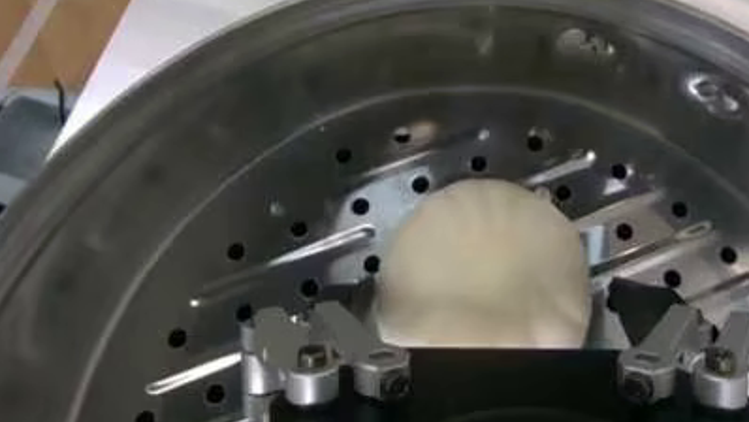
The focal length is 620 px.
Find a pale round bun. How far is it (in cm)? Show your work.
Pixel: (482, 285)
Endpoints: (383, 261), (586, 265)
Size in pixels = sqrt((586 - 383)**2 + (265 - 261)**2) = 203 px
Physical size ~ 7.7 cm
Depth = focal length * physical size / size in pixels = 620 * 7.7 / 203 = 23.5 cm
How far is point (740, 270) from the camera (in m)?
0.232
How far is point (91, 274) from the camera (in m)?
0.198
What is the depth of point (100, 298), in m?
0.206
